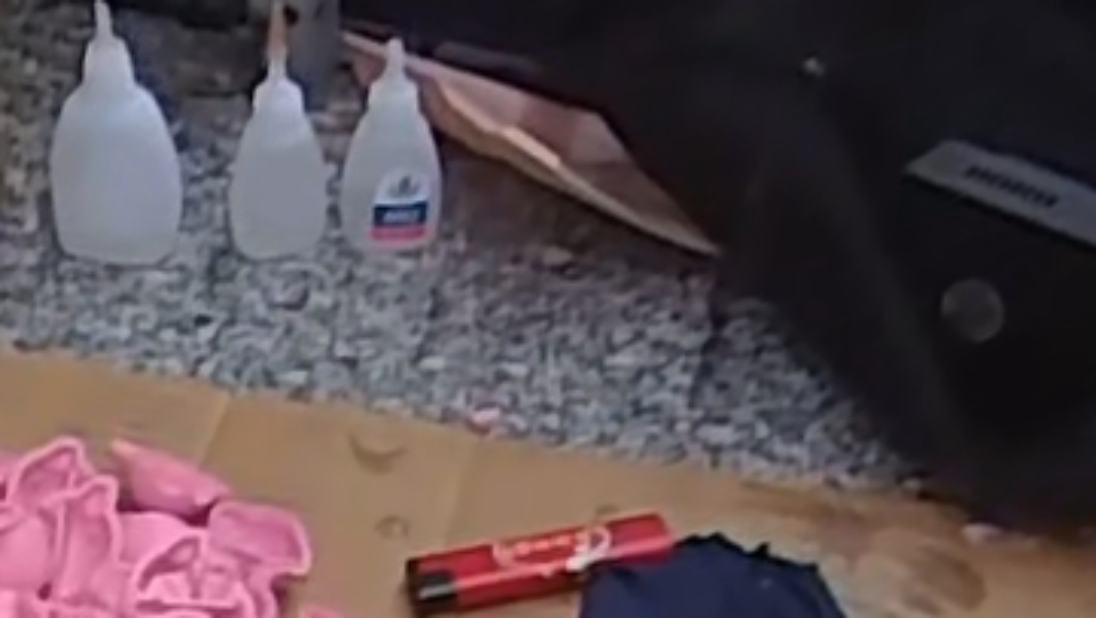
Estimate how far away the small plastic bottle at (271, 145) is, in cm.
68.9
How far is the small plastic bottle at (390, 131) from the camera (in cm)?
69.2
